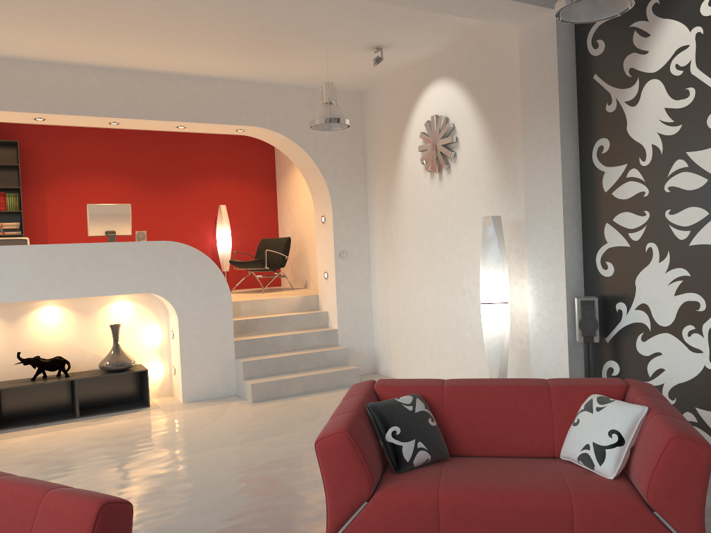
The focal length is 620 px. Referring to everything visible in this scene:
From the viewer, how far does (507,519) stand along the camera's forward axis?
2792 mm

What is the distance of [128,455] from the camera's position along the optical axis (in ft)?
16.0

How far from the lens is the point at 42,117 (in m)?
6.10

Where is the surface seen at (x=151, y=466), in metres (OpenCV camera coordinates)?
(-1.53, 1.49, 4.61)

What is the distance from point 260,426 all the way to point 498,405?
2.73 m

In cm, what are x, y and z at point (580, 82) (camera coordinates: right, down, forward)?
(173, -142, 476)

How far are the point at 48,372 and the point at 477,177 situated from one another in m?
4.78

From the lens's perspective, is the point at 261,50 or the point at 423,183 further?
the point at 423,183

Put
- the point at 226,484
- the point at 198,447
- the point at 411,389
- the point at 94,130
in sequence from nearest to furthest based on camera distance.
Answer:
1. the point at 411,389
2. the point at 226,484
3. the point at 198,447
4. the point at 94,130

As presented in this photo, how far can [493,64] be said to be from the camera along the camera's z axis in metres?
5.59

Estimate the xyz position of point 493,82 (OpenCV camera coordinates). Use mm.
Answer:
(1254, -1670, 5600)

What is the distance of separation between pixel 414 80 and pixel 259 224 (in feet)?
14.3

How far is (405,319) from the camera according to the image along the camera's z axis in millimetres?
7071

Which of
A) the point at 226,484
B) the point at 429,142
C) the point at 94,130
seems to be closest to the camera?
the point at 226,484

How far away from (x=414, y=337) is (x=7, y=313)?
4.25 m

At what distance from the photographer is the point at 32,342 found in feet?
20.7

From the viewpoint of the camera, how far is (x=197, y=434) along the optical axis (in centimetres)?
537

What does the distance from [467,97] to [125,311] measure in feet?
14.0

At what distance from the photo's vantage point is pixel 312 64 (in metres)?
6.43

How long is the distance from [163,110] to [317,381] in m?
3.34

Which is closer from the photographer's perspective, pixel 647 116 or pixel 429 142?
pixel 647 116

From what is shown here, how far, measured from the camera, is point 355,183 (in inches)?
299
